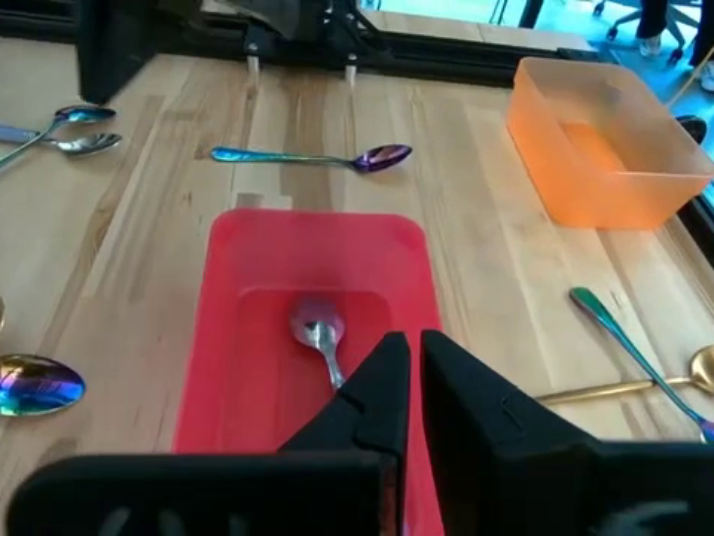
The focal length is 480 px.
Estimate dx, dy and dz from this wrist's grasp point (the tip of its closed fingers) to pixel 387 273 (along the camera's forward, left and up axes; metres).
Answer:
(0.221, -0.008, 0.015)

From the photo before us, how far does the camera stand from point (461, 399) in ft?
0.234

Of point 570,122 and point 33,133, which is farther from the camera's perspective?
point 570,122

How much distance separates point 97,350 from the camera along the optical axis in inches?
11.59

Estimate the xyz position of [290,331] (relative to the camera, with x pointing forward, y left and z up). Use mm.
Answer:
(318, 43, -41)

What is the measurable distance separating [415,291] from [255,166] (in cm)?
20.5

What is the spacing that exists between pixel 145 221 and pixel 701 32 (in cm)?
333.0

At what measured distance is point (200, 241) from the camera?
1.182 feet

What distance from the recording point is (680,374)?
1.089ft

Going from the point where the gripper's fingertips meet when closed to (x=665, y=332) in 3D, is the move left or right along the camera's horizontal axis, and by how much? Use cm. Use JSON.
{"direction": "right", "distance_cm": 21.8}

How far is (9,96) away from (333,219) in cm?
36.1

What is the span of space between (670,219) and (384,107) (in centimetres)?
30.1

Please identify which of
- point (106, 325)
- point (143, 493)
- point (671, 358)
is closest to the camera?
point (143, 493)

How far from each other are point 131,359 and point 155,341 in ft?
0.055

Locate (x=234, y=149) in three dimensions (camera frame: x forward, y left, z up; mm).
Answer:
(435, 110, 106)

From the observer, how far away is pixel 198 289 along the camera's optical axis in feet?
1.093

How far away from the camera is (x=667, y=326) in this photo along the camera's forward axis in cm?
35.9

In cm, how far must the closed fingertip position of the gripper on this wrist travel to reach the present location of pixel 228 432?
19.7

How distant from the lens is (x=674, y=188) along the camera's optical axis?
0.386 m

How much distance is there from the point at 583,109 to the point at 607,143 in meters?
0.047

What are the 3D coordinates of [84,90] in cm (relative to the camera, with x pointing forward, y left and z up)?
(28.2, 15.8, 10.3)

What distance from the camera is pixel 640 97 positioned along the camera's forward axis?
18.98 inches

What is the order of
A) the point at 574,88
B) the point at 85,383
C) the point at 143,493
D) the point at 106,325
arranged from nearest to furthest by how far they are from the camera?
the point at 143,493 → the point at 85,383 → the point at 106,325 → the point at 574,88

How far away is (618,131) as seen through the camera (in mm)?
505

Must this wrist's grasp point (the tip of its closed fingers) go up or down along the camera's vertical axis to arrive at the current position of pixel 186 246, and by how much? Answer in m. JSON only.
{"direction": "up", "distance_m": 0.035}

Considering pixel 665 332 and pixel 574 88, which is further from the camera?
pixel 574 88
